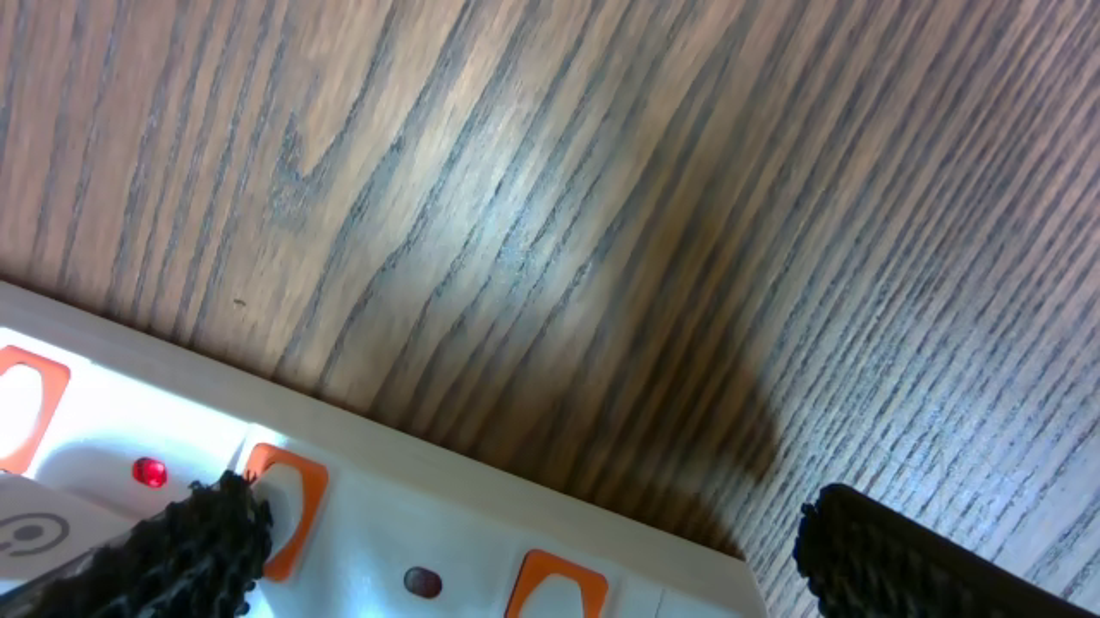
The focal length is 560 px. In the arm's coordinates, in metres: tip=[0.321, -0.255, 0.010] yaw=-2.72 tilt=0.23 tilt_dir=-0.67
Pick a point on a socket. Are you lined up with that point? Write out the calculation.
Socket: at (428, 533)
Where the gripper would land: (555, 452)
Error right in the picture ≈ -0.021 m
Error up in the picture ≈ -0.007 m
Picture right, in the arm's axes = (cos(yaw), sin(yaw)) = (cos(-2.72), sin(-2.72)) = (-0.912, -0.409)
Picture up, in the arm's axes = (-sin(yaw), cos(yaw)) = (0.409, -0.912)
Move = error right × picture right + error up × picture up = -0.021 × (-0.912, -0.409) + (-0.007) × (0.409, -0.912) = (0.016, 0.015) m
Target = tip + move = (0.321, -0.255) + (0.016, 0.015) = (0.337, -0.240) m
Distance to move = √(0.016² + 0.015²) = 0.022 m
Lined up (within 0.02 m)? 0.022 ≥ 0.02, so no
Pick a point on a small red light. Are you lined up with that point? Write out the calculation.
Small red light: at (150, 471)
Where the gripper would land: (555, 452)
Error right in the picture ≈ -0.074 m
Error up in the picture ≈ 0.002 m
Picture right, in the arm's axes = (cos(yaw), sin(yaw)) = (cos(-2.72), sin(-2.72)) = (-0.912, -0.409)
Picture up, in the arm's axes = (-sin(yaw), cos(yaw)) = (0.409, -0.912)
Move = error right × picture right + error up × picture up = -0.074 × (-0.912, -0.409) + 0.002 × (0.409, -0.912) = (0.068, 0.028) m
Target = tip + move = (0.321, -0.255) + (0.068, 0.028) = (0.389, -0.227) m
Distance to move = √(0.068² + 0.028²) = 0.074 m
Lined up (within 0.02 m)? 0.074 ≥ 0.02, so no
